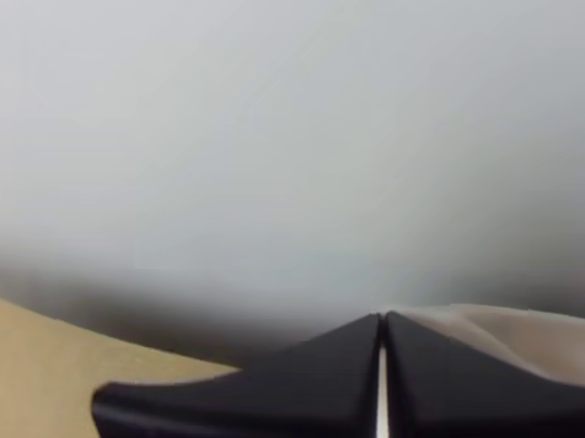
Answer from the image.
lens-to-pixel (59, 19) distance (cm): 27.5
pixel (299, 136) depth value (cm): 30.2
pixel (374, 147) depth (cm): 29.9
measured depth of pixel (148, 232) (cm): 36.4
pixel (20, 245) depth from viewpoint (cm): 39.8
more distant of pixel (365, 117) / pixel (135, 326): pixel (135, 326)
